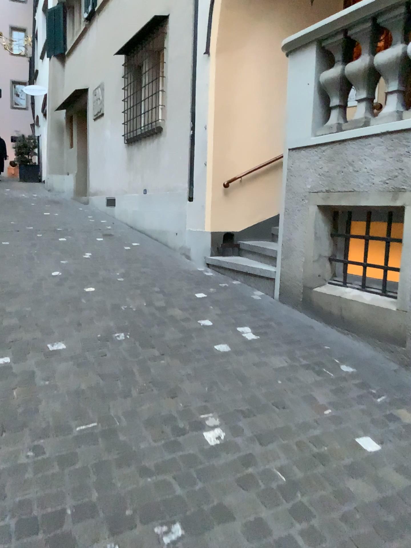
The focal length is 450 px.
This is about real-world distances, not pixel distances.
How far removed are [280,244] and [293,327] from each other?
0.91 metres

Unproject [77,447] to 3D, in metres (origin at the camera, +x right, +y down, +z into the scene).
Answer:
(-0.56, 0.79, 2.01)

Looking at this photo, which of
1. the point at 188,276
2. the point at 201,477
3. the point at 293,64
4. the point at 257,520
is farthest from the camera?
the point at 188,276

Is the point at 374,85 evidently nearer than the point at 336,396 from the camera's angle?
No

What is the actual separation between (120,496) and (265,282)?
314 centimetres

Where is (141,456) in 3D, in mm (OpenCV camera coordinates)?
(-276, 819, 1974)

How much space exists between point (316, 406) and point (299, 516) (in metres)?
0.83

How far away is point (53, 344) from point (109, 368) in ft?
1.67

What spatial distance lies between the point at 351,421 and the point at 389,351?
3.32 ft

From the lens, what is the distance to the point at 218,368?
9.33 ft

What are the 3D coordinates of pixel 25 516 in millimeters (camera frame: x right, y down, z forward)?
(-642, 890, 1626)

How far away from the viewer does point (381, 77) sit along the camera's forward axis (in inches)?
125

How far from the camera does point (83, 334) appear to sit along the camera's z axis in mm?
3209

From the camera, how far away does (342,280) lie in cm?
383

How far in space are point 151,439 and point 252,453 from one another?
0.46 m

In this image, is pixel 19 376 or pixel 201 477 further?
pixel 19 376

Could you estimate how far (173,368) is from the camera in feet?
9.21

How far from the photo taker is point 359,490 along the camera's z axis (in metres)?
1.85

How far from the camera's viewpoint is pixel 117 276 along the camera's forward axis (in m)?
4.59

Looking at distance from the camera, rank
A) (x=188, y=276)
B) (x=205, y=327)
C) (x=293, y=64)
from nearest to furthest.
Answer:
(x=205, y=327) < (x=293, y=64) < (x=188, y=276)

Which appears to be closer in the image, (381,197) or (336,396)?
(336,396)

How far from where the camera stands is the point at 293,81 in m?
3.98

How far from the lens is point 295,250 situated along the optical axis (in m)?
3.93
